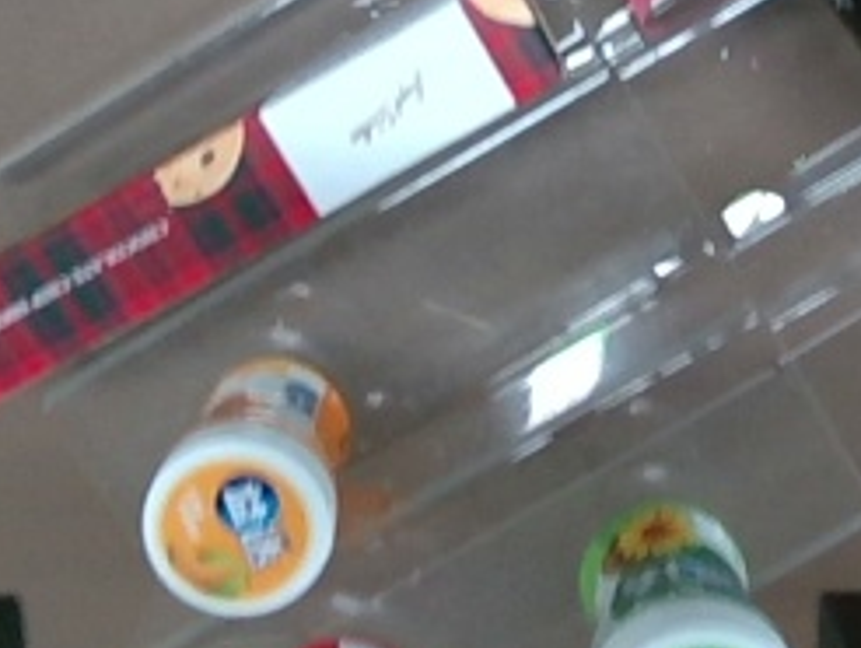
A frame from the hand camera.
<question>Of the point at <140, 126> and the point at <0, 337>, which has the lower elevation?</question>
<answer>the point at <140, 126></answer>
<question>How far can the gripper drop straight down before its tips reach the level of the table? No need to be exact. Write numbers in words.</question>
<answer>three hundred ninety-two millimetres</answer>
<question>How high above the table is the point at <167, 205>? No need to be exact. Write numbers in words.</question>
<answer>one hundred eleven millimetres</answer>
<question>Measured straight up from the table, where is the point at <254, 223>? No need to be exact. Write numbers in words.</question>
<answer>one hundred ten millimetres</answer>
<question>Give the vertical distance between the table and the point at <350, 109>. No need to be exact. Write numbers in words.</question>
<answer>one hundred eleven millimetres</answer>
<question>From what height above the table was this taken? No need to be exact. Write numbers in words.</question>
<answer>five hundred thirty-nine millimetres</answer>
